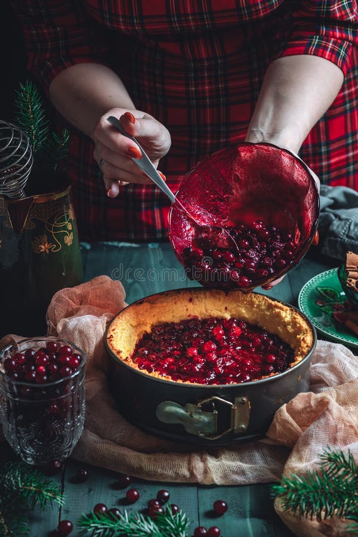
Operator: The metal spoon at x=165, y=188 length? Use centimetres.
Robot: 19.8 centimetres.
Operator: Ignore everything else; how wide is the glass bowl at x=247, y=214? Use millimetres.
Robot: That'd be about 172 millimetres.
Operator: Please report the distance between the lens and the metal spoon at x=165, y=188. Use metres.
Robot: 1.002 metres or so.
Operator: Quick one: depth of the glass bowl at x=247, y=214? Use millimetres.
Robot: About 1059 millimetres from the camera.
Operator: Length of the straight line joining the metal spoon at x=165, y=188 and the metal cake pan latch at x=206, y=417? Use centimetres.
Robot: Roughly 24.8 centimetres in a straight line.
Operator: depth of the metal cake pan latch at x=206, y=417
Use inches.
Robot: 36.0 inches from the camera.
